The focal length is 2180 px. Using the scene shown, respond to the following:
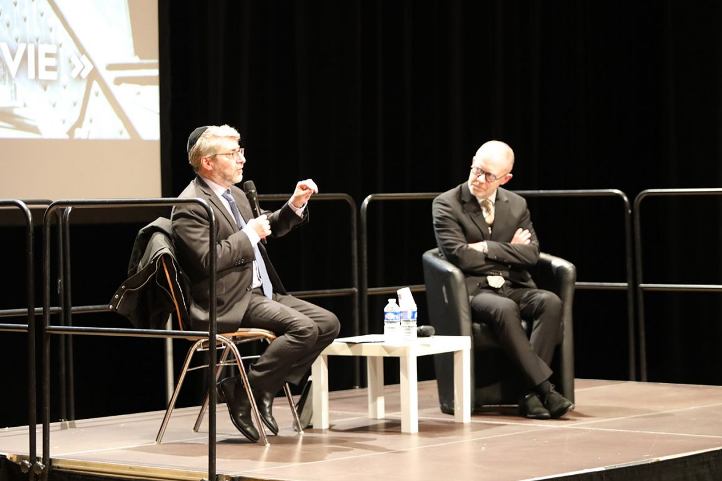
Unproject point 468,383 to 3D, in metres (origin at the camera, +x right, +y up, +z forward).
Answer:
(0.40, -0.54, 8.20)

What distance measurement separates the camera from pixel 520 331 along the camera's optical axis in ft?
27.3

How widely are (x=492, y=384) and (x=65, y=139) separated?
264cm

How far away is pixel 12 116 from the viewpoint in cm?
982

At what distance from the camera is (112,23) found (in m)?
10.4

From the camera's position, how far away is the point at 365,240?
979 centimetres

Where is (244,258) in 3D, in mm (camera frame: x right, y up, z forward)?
(-394, -62, 7363)

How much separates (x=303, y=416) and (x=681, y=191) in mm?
2495

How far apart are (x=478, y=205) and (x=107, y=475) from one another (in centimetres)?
259

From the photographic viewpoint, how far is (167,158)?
10.9 metres

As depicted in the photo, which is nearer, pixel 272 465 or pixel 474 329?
pixel 272 465

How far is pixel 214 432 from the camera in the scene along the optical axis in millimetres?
6126

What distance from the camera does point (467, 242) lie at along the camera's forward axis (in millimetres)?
8800

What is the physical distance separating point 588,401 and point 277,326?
2091mm

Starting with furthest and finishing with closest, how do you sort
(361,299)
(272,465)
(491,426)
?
1. (361,299)
2. (491,426)
3. (272,465)

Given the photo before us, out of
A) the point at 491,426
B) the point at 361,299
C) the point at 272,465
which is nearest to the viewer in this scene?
the point at 272,465

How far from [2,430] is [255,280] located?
1200 millimetres

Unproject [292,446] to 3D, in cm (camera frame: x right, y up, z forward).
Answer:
(-23, -68, 724)

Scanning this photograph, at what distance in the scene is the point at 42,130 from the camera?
32.9 feet

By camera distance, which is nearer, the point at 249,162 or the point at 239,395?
the point at 239,395

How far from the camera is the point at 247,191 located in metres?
7.65

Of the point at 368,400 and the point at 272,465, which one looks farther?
the point at 368,400

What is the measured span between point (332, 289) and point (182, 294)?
3.89 metres
